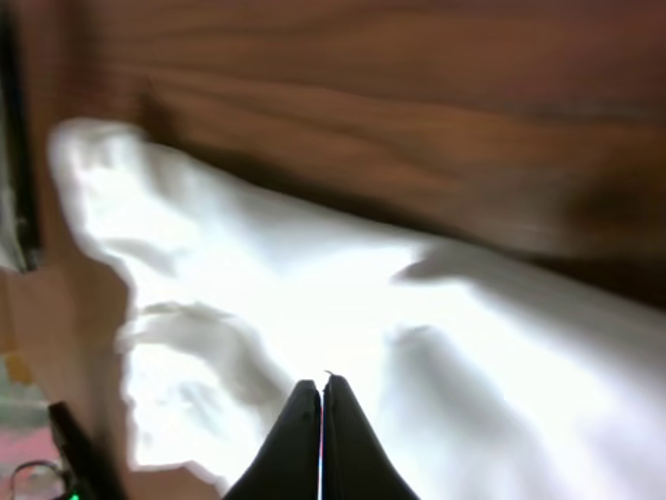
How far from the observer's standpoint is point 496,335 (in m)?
0.12

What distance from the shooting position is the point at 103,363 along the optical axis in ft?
1.47

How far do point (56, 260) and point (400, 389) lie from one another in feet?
1.69

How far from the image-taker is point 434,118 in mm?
135

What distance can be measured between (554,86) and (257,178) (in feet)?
0.42

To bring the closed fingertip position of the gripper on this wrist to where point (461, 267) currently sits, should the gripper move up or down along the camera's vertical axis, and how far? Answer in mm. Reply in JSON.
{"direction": "up", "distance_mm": 29}

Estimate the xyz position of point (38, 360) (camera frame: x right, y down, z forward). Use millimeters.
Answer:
(-494, 185, 737)

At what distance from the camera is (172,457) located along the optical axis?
11.38 inches

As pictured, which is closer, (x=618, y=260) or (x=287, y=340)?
(x=618, y=260)

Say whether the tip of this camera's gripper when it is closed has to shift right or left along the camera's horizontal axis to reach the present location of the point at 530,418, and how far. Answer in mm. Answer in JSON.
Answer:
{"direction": "right", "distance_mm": 56}

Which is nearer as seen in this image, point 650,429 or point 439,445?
point 650,429

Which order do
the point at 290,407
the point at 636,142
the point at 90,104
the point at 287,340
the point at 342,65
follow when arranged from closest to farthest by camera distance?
the point at 290,407 → the point at 636,142 → the point at 342,65 → the point at 287,340 → the point at 90,104

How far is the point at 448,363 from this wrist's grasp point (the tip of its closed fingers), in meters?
0.06

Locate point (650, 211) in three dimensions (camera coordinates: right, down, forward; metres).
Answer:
(0.071, -0.009, 0.101)

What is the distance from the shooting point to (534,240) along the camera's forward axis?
0.12 metres

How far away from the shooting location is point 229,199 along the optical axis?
0.20 m

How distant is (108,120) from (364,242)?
26.4 centimetres

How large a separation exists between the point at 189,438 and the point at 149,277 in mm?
103

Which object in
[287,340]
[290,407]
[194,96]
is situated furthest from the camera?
[194,96]

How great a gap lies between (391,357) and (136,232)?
0.542 feet

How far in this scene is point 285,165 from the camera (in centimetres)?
18.9

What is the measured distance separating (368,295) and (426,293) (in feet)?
0.07

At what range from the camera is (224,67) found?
0.685ft

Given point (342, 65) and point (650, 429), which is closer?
point (650, 429)

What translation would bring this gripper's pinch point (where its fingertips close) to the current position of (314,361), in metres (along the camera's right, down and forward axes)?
(-0.005, 0.009, 0.081)

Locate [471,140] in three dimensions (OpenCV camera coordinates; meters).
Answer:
(0.039, -0.031, 0.129)

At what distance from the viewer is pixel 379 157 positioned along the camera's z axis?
15.3 cm
